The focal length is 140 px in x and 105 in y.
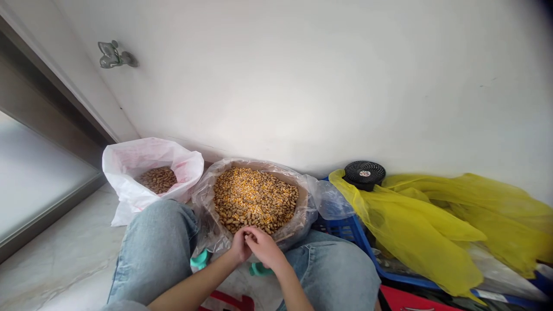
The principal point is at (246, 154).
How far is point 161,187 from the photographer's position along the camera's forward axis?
74.4cm

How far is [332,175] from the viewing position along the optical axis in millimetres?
607

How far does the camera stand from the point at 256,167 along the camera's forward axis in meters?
0.763

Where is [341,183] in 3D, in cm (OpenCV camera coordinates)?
(40.0, 16.3, 57.3)

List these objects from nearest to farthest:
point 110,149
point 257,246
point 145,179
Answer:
point 257,246 < point 110,149 < point 145,179

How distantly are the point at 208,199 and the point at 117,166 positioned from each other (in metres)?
0.366

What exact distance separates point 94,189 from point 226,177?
68.7cm

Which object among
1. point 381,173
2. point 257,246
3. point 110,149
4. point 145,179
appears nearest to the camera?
point 257,246

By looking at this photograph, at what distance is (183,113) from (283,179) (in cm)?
67.7

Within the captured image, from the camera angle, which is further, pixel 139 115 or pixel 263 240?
pixel 139 115

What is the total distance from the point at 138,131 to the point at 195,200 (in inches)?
23.63

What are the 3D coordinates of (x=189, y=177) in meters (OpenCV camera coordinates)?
(-0.260, 0.142, 0.619)

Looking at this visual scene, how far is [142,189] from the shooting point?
1.369ft

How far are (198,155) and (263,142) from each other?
332 mm

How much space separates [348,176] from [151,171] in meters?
1.055

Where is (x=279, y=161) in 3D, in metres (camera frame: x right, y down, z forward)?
(0.178, 0.052, 0.732)

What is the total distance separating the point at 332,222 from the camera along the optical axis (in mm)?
564

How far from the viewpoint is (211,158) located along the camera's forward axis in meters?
0.843

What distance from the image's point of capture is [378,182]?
0.612m

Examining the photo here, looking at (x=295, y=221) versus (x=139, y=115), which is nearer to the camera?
(x=295, y=221)

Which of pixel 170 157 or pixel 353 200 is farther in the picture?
pixel 170 157

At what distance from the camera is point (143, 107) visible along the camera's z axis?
60.0 cm

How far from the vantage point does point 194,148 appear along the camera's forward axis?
0.787 metres
